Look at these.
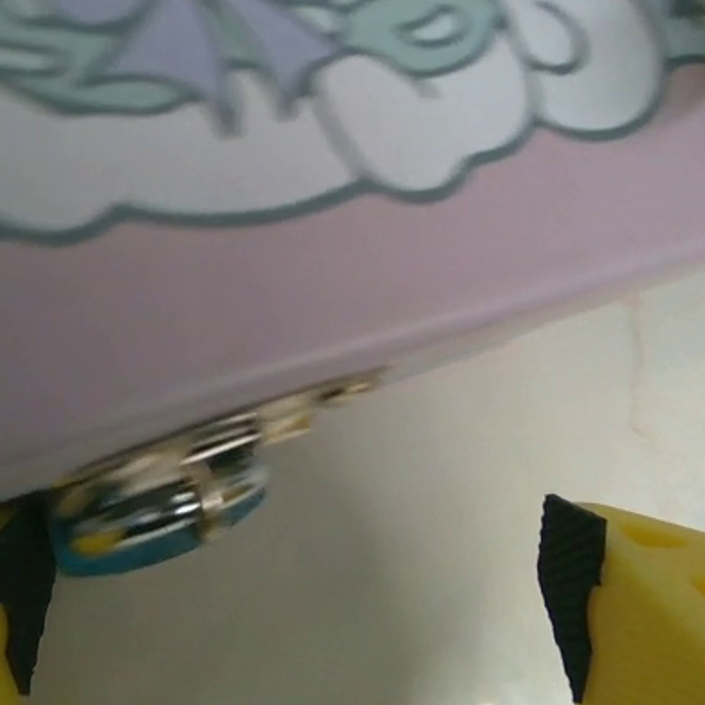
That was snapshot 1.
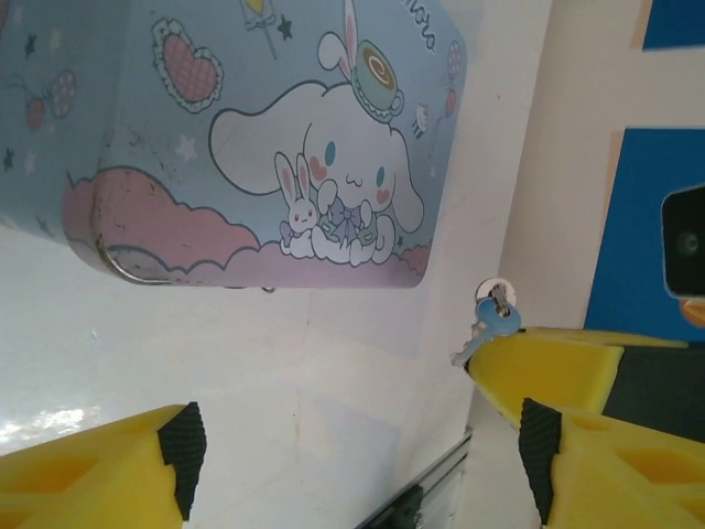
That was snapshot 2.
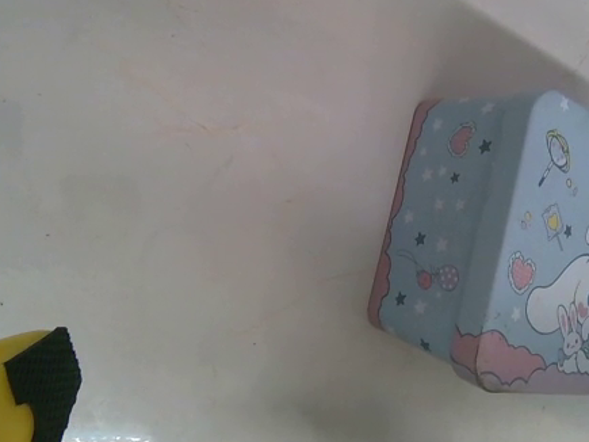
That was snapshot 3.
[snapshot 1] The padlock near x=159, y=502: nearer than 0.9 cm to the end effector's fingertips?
no
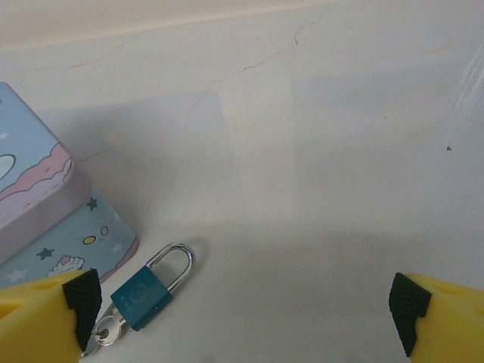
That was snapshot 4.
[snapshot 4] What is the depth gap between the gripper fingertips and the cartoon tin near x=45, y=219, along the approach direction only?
It's 3.7 cm.
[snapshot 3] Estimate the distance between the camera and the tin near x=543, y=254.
I'd say 22.8 cm.
